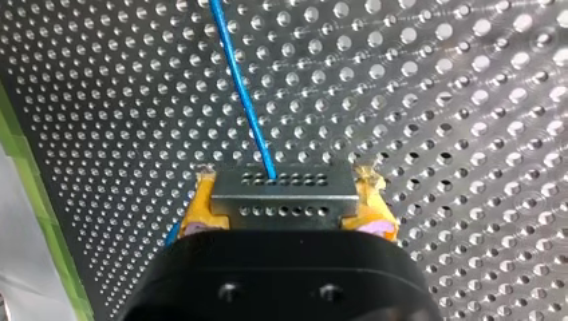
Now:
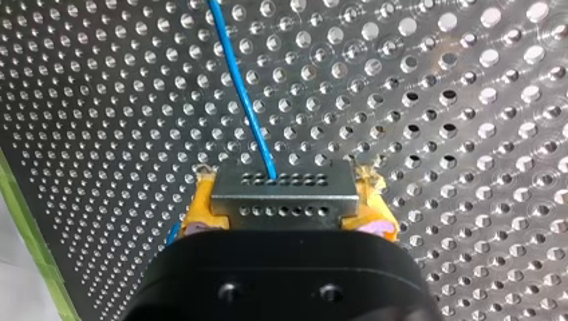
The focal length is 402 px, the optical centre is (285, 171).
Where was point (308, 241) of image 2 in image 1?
on the gripper
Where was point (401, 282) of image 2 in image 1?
on the gripper
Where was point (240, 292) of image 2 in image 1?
on the gripper
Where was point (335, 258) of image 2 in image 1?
on the gripper
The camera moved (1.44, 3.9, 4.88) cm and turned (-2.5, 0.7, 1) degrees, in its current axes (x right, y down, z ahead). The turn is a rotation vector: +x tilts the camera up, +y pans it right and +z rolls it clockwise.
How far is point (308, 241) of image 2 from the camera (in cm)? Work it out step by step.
Match in image 1: it moves with the camera, so can't triangulate
Depth ≈ 8.9 cm
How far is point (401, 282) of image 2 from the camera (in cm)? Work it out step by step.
Match in image 1: it moves with the camera, so can't triangulate
Depth ≈ 7.9 cm
